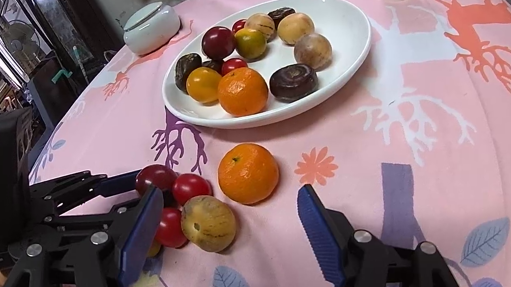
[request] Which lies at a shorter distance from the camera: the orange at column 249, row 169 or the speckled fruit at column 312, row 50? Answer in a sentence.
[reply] Of the two, the orange at column 249, row 169 and the speckled fruit at column 312, row 50, the one nearest the camera is the orange.
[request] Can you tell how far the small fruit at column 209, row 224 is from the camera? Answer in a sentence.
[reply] The camera is separated from the small fruit at column 209, row 224 by 5.7 inches.
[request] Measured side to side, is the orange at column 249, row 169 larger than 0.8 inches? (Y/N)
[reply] Y
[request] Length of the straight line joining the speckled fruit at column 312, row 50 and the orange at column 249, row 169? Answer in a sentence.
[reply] Taking depth into account, the speckled fruit at column 312, row 50 and the orange at column 249, row 169 are 5.2 inches apart.
